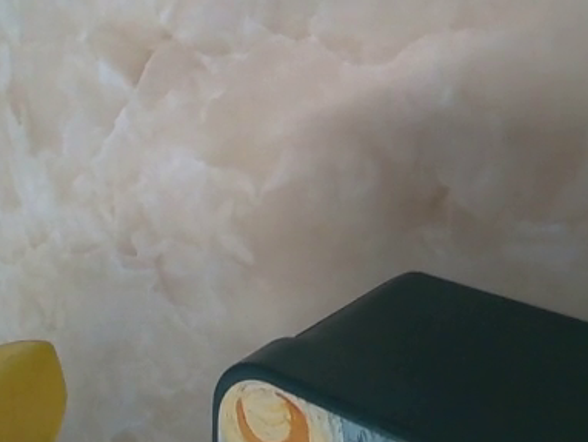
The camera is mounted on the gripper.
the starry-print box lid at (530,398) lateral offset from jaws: right: 34 millimetres
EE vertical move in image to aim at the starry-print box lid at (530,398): down
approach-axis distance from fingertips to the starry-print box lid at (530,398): 17 millimetres
